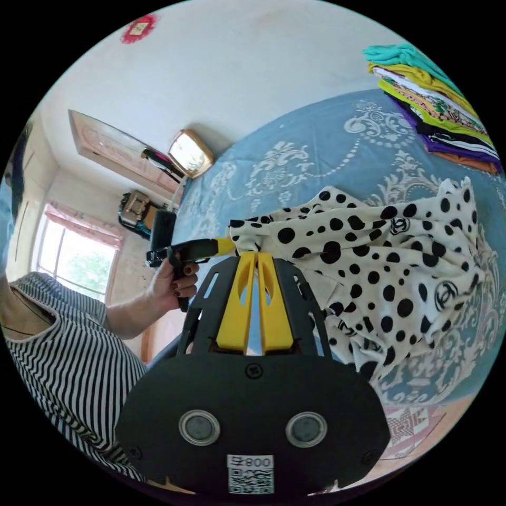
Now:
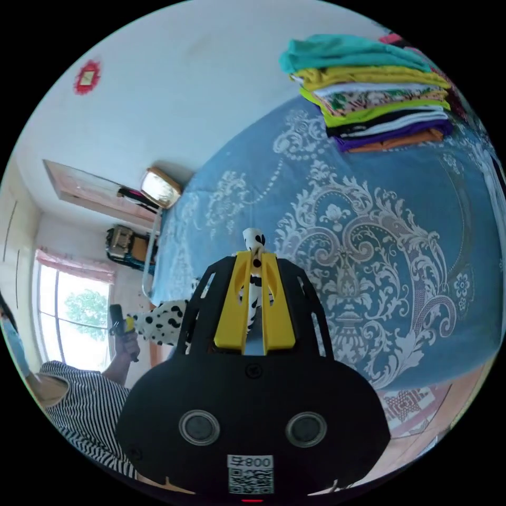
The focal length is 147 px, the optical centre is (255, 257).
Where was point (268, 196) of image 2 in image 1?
[343, 171]
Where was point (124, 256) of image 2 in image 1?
[135, 223]
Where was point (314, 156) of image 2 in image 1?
[398, 146]
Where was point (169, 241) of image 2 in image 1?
[190, 211]
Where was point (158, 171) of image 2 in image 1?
[193, 134]
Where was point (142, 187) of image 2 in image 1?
[170, 150]
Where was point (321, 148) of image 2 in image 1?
[404, 141]
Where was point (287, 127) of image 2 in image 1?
[359, 113]
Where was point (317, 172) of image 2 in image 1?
[403, 162]
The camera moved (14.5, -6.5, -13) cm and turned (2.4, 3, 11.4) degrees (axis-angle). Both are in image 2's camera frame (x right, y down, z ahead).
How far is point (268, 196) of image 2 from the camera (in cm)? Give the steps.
Same point in image 1: (343, 171)
Lens distortion: too large to triangulate
Depth ≈ 49.9 cm
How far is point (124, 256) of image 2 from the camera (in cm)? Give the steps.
Same point in image 1: (135, 223)
Lens distortion: too large to triangulate
Depth ≈ 237.5 cm
